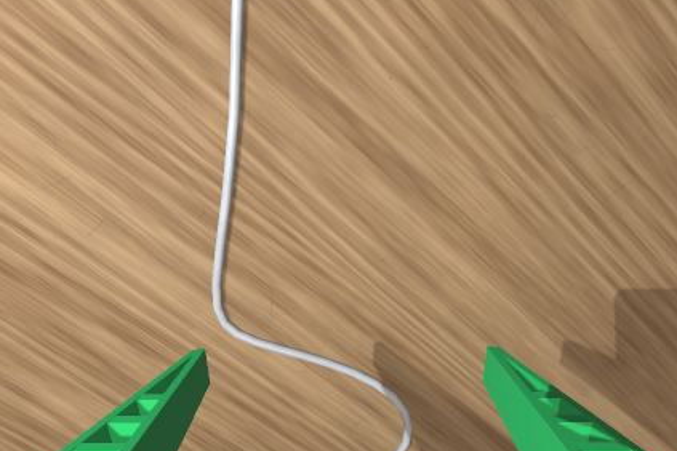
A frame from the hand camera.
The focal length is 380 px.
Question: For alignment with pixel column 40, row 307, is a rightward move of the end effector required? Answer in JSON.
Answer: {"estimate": false}

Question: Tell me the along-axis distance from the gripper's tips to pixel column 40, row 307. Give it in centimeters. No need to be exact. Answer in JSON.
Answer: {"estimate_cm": 13}

